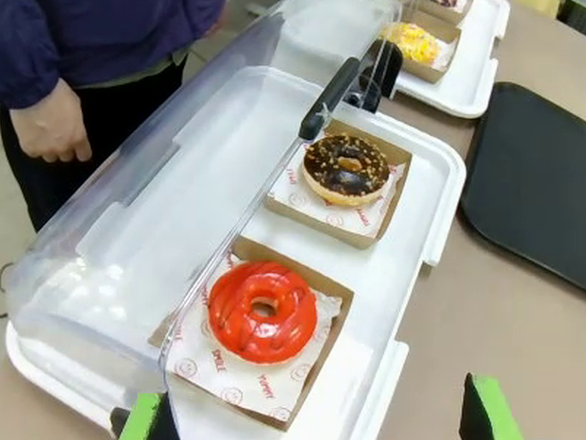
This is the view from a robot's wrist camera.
**Question:** How far into the scene is the surface at (515, 105), counting from the camera? In m, please. Answer in a sentence.
**Answer:** That's 0.747 m.

**Question:** How far is it from the surface at (249, 334) over to the surface at (446, 75)? In m, please. Tell me briefly.
**Answer:** Approximately 0.525 m.

**Question:** distance camera the surface at (244, 139)
In m, please. Tell me briefly.
**Answer:** About 0.596 m from the camera.

**Question:** depth from camera for the surface at (344, 405)
In m, please. Answer in a sentence.
**Answer:** The surface at (344, 405) sits about 0.423 m away.

